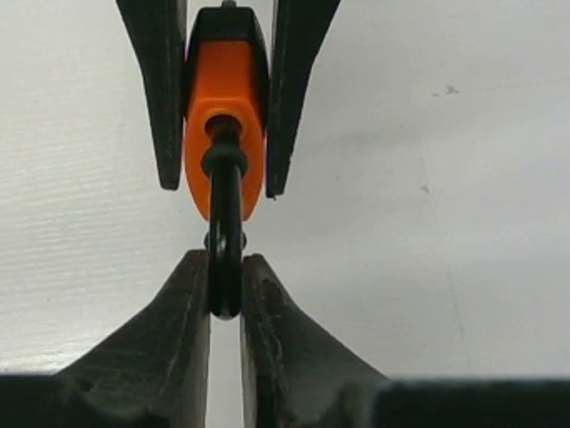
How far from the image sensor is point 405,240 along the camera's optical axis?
0.347 meters

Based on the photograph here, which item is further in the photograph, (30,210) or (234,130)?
(30,210)

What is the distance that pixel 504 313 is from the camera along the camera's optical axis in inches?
13.58

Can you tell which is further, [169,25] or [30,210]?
[30,210]

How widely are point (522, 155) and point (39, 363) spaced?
276 mm

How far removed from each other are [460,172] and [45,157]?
222 mm

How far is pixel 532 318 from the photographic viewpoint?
34.6cm

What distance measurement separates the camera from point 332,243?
0.342 meters

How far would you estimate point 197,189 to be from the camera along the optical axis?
0.544 ft

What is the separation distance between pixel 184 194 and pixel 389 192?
0.356ft

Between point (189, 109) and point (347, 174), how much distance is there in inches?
7.99

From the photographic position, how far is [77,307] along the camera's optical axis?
0.318 m

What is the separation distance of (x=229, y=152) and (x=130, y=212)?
19.9 centimetres

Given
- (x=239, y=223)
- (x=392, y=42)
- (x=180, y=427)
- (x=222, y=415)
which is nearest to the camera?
(x=180, y=427)

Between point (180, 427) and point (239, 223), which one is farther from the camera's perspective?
point (239, 223)

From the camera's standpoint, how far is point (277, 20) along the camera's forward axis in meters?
0.144

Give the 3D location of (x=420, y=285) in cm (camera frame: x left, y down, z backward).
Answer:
(-6.9, 3.6, -34.3)

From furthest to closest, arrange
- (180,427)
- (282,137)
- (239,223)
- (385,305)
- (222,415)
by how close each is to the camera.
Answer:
(385,305) > (222,415) > (282,137) > (239,223) > (180,427)

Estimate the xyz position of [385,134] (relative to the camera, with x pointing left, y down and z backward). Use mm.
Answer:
(-54, -44, -360)

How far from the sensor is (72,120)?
13.39 inches

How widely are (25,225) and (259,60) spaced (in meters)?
0.204

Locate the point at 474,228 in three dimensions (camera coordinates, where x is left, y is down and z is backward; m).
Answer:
(-0.099, 0.008, -0.354)

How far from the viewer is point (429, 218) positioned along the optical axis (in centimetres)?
35.2
